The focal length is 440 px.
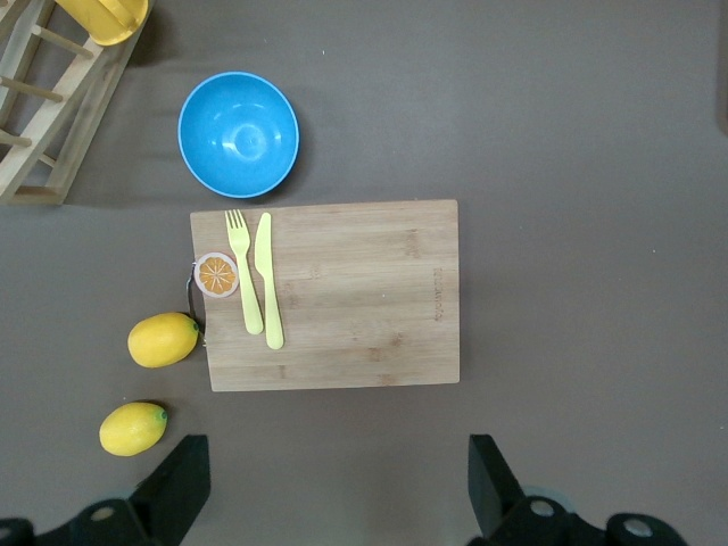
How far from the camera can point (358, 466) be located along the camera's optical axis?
2.027ft

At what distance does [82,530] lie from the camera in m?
0.10

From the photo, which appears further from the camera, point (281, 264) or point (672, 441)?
point (672, 441)

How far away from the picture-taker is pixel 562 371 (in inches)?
23.16

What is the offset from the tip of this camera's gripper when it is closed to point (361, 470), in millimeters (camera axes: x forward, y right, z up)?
(455, 1, -209)

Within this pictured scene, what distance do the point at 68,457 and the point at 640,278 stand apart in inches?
32.32

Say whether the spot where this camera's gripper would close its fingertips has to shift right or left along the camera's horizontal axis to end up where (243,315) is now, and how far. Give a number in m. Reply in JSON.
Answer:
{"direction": "left", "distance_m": 0.148}

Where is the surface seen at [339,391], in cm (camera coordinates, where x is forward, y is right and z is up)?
(59.7, -3.8, -15.4)

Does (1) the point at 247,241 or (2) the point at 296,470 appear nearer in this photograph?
(1) the point at 247,241

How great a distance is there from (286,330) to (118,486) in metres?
0.35

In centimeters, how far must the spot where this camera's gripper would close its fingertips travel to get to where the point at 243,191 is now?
40.5

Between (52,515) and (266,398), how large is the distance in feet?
1.22

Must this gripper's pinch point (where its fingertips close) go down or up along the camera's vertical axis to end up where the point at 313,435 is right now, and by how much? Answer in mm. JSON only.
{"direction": "down", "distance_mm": 156}

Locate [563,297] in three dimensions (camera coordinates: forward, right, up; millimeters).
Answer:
(569, 254, -25)

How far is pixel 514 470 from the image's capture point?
61.6 cm

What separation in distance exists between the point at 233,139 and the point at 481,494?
495 millimetres

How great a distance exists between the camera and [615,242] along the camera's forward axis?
556 millimetres

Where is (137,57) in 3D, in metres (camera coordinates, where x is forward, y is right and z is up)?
(0.521, -0.275, 0.263)

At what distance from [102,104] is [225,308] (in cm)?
28.2

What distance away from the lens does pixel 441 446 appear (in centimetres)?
61.0

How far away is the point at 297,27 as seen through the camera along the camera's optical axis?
0.51 m

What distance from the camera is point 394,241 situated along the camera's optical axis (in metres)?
0.55

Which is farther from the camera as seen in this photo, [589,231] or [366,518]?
[366,518]

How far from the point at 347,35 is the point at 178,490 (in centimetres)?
52.1

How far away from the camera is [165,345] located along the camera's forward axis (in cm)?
53.7
